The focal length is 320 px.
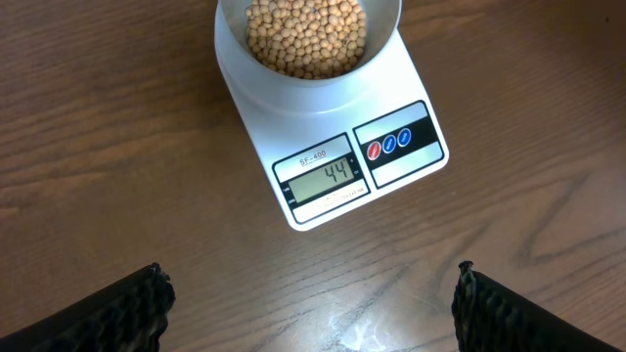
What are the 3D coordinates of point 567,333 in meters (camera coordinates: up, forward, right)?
(-0.031, 0.062, 0.050)

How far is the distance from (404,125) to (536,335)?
0.715ft

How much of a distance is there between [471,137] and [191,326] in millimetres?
299

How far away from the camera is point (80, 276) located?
0.846 ft

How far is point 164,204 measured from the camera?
26.7 centimetres

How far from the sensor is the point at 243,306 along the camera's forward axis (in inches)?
10.53

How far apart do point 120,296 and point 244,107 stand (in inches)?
7.64

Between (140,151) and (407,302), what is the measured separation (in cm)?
26.6

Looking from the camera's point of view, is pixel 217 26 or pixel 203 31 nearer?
pixel 217 26

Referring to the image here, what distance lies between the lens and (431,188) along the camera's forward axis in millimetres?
288

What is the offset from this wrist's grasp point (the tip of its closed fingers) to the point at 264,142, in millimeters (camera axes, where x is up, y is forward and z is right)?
(61, 159, -40)

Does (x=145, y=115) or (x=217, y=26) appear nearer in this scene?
(x=217, y=26)

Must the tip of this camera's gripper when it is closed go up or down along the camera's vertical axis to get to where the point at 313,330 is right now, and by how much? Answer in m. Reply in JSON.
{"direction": "down", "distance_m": 0.098}

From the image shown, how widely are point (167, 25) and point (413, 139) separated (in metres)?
0.236

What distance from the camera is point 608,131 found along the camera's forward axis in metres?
0.308

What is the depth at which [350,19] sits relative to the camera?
241mm

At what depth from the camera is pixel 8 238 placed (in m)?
0.255

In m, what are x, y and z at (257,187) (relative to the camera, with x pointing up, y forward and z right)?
(-0.009, 0.275, -0.050)

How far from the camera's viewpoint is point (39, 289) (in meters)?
0.254

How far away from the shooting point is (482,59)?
30.2 cm

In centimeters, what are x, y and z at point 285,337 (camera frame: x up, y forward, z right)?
(-13.7, 26.9, -2.6)

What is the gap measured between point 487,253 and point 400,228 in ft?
0.280

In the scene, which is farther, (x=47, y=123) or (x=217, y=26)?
(x=47, y=123)

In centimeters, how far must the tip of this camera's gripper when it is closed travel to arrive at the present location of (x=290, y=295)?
19.0

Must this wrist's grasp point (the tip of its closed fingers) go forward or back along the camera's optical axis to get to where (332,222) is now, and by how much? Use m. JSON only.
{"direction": "forward", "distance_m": 0.183}
